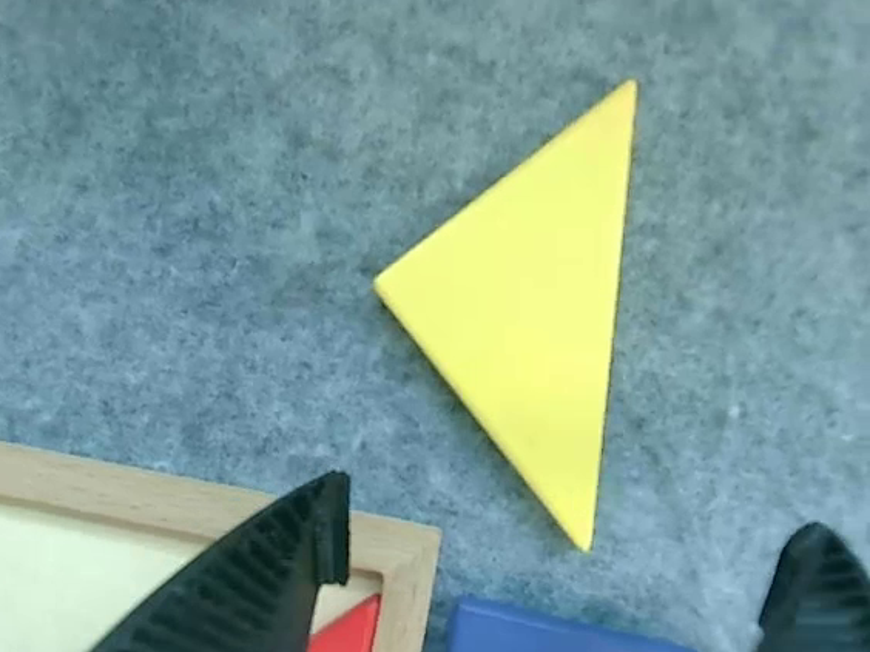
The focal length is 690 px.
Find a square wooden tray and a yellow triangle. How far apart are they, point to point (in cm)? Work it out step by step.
Square wooden tray: at (22, 547), depth: about 14.9 cm
Yellow triangle: at (505, 296), depth: about 13.8 cm
Gap across the image: about 11.4 cm
Depth gap = 14.9 - 13.8 = 1.1 cm
Distance = sqrt(gap across the image^2 + depth gap^2) = sqrt(11.4^2 + 1.1^2) = 11.5 cm
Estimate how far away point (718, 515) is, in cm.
13.9
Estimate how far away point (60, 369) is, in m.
0.15
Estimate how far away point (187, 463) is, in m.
0.15
